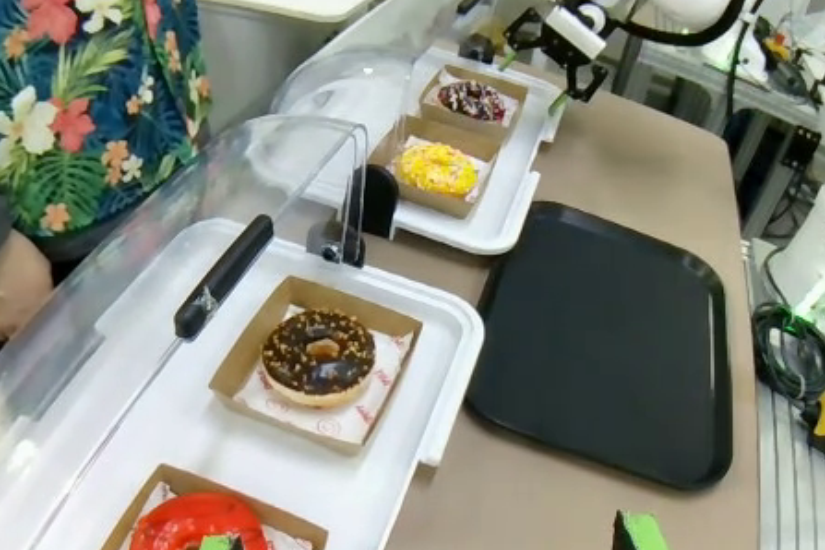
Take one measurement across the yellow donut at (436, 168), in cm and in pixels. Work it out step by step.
True span ≈ 9.2 cm
Edges: (397, 161), (477, 175)
Span in the image = sqrt((477 - 397)^2 + (175 - 161)^2) = 81 px
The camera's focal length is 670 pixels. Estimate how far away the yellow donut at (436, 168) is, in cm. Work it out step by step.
Distance = focal length * true span / span in the image = 670 * 9.2 / 81 = 76.1 cm
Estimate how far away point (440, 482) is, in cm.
50.6
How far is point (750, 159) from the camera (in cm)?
170.1
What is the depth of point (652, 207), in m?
0.820
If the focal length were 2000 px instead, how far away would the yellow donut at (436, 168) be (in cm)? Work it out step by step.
Distance = focal length * true span / span in the image = 2000 * 9.2 / 81 = 227.2 cm
